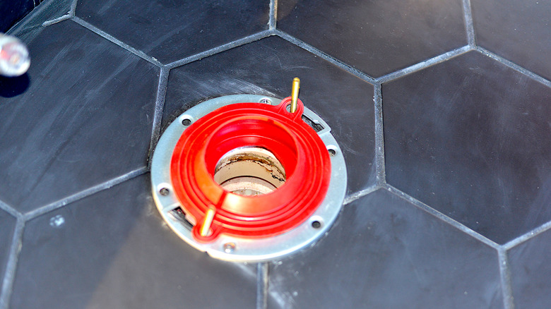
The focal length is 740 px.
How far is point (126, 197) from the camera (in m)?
0.620
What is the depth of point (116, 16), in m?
0.743
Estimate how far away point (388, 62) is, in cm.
72.7
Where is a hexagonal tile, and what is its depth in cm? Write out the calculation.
Pixel: (275, 81)
Endpoints: (171, 70), (372, 123)
Size in the image = √((372 − 171)² + (123 − 70)²) = 208 px
Actual size ≈ 19.5 cm
Distance from the camera = focal length × actual size / size in the image = 740 × 19.5 / 208 = 69.4 cm
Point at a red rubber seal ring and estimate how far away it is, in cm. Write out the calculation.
Pixel: (251, 134)
Endpoints: (172, 179), (330, 161)
Size in the image = √((330 − 172)² + (179 − 161)²) = 159 px
Actual size ≈ 13.4 cm
Distance from the camera = focal length × actual size / size in the image = 740 × 13.4 / 159 = 62.4 cm
